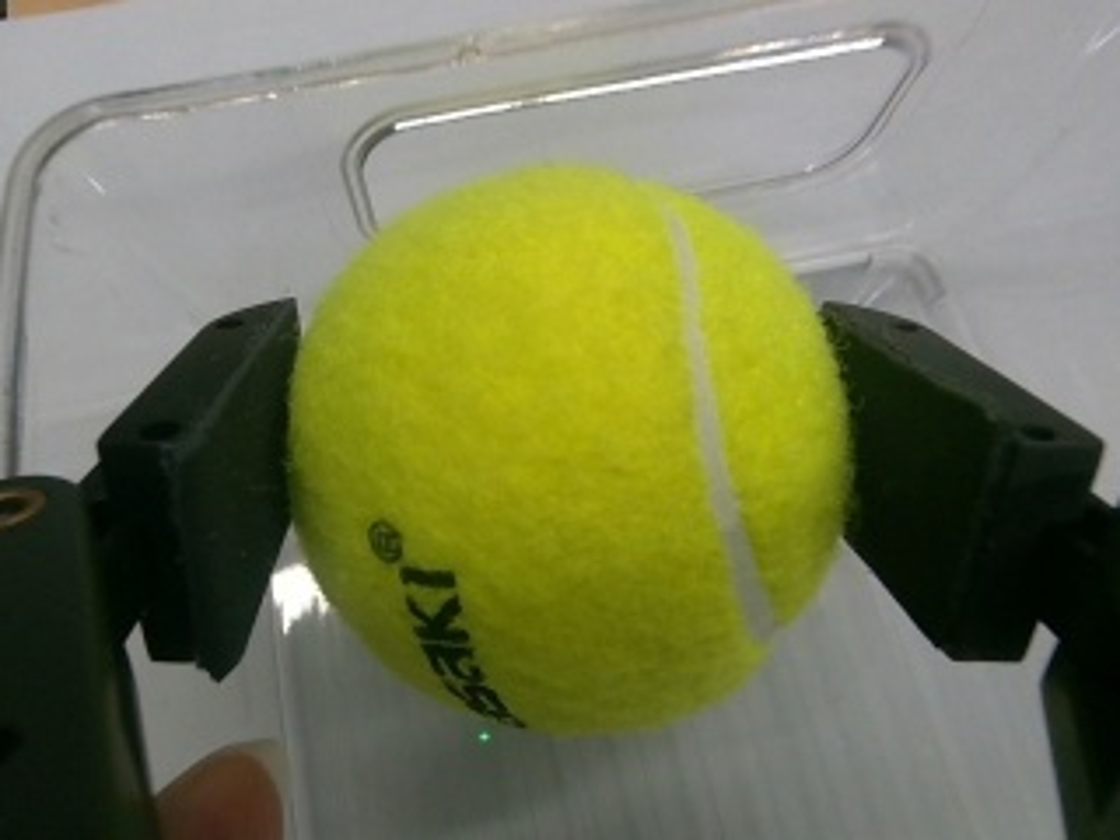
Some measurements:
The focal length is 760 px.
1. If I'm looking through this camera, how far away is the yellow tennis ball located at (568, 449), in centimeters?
About 7.3 centimeters.
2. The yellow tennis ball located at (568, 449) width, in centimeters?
Probably around 6.5 centimeters.
